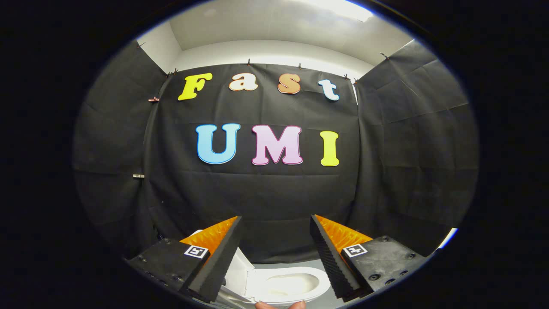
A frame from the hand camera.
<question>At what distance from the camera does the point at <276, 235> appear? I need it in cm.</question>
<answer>90.4 centimeters</answer>
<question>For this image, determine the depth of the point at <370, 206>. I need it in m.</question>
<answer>0.911 meters</answer>
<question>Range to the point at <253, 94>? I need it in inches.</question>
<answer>39.1 inches</answer>
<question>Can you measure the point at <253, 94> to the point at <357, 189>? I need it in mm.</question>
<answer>1262 millimeters</answer>
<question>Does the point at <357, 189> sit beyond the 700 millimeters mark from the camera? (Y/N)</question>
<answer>Y</answer>
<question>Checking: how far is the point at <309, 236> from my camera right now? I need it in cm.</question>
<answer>95.0 centimeters</answer>
